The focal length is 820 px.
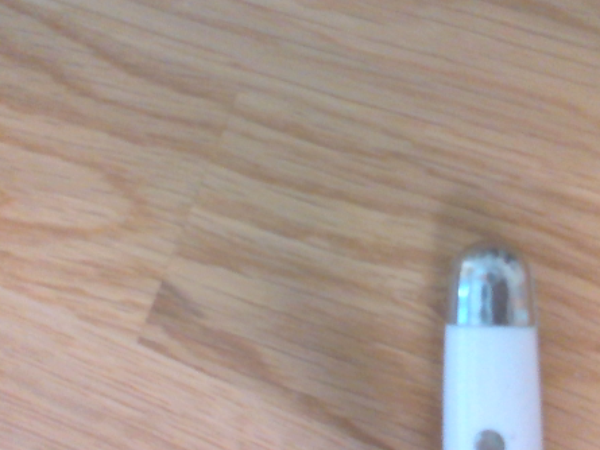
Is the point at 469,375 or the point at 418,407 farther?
the point at 418,407

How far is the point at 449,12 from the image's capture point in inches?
6.02

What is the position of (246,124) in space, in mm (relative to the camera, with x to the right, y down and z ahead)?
(-10, -19, 156)

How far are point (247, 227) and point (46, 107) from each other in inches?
1.81

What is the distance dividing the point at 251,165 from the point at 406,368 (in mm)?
48

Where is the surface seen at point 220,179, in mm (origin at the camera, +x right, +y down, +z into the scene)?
(-15, -9, 156)

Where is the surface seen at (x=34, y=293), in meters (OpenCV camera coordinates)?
(-0.052, 0.013, 0.159)

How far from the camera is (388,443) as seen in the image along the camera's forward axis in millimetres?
152

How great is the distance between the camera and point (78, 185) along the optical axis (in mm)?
159

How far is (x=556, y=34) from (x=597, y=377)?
6.3cm

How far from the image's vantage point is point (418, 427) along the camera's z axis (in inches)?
5.98

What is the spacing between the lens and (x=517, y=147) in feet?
0.496

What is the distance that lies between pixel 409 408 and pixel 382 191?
0.041 meters

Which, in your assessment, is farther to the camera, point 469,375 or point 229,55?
point 229,55

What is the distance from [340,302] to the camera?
15.4 centimetres

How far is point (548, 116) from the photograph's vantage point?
0.494 ft

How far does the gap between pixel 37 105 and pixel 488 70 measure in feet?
0.284

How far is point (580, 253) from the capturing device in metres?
0.150

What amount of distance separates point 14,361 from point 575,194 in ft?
0.363

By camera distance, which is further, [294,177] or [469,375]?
[294,177]

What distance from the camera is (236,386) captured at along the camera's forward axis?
0.510ft
